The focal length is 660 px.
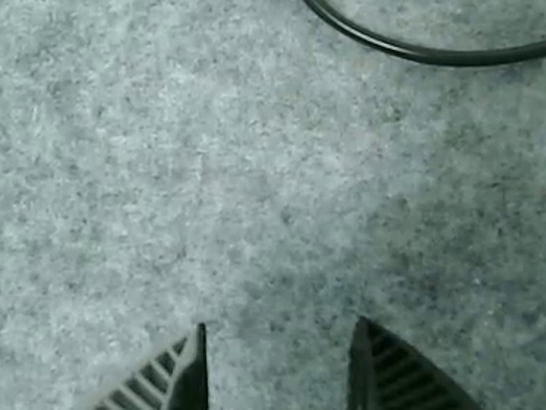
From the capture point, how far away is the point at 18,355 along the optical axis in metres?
0.153

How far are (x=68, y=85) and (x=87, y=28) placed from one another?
0.54 inches

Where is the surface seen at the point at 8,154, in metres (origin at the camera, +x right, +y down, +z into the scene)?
(-0.061, -0.012, 0.154)

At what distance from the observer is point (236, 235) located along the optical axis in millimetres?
149

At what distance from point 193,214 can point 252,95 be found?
1.16 inches

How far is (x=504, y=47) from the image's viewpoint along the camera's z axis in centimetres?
14.4

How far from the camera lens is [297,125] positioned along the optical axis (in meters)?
0.148

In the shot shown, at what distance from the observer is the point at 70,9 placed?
153 millimetres

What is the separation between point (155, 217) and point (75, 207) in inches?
0.75

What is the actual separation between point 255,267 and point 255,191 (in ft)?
0.056

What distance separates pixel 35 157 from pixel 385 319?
3.45 inches

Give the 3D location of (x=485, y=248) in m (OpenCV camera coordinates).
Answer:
(0.046, 0.009, 0.145)

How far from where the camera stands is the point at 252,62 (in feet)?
0.488

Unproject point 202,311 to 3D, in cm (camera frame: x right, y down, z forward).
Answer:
(-1.6, 2.4, 15.0)

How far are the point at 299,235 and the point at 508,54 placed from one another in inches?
2.29

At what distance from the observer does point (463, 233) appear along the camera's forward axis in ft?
0.477

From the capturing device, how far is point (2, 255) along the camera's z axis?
0.154 metres

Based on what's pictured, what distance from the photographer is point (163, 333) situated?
15.0 centimetres
